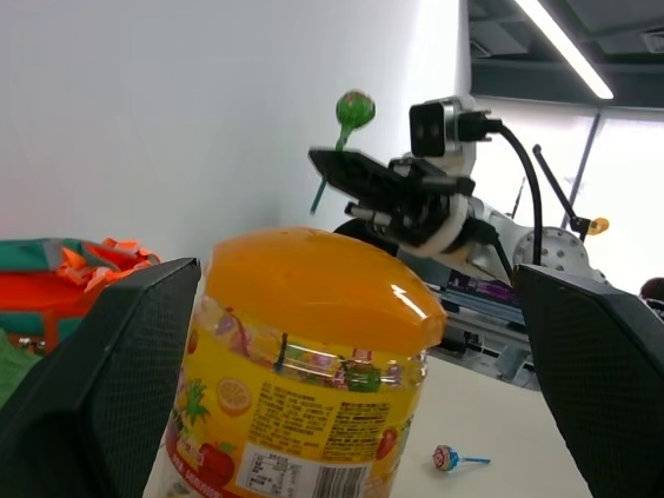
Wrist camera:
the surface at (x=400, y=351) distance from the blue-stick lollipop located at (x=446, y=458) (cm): 31.3
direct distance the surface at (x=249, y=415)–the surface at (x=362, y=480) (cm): 6.7
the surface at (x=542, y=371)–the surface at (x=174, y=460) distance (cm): 22.8
